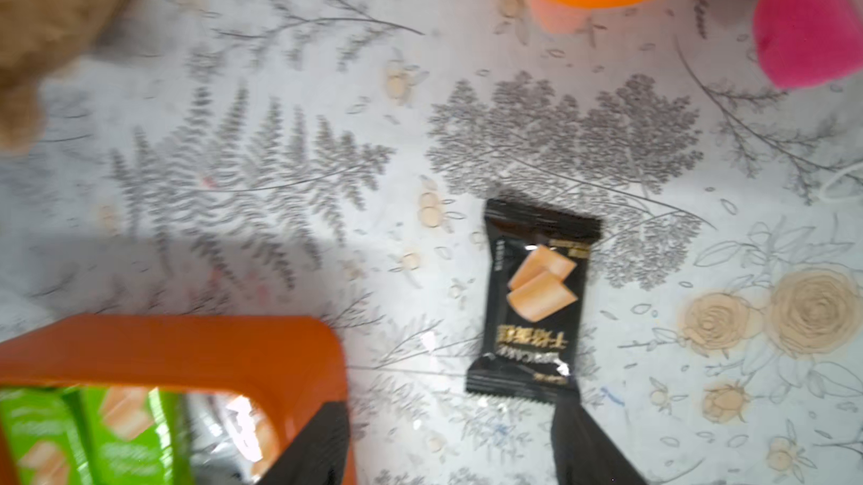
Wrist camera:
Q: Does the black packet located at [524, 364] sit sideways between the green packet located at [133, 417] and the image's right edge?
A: Yes
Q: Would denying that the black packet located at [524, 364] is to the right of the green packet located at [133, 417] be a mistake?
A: Yes
